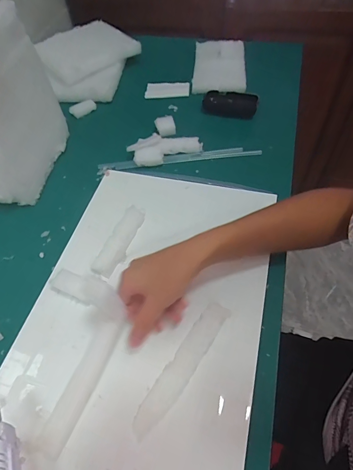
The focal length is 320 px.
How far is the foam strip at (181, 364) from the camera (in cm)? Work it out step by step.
Endpoints: (222, 306), (136, 439)
True span ≈ 18.4 cm
Span in the image = √((222 − 136)² + (439 − 306)²) = 158 px
Depth = focal length × true span / span in the image = 320 × 18.4 / 158 = 37.3 cm
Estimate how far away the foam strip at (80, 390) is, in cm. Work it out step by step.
Endpoints: (118, 320), (44, 456)
True span ≈ 18.2 cm
Span in the image = √((118 − 44)² + (456 − 320)²) = 155 px
Depth = focal length × true span / span in the image = 320 × 18.2 / 155 = 37.6 cm
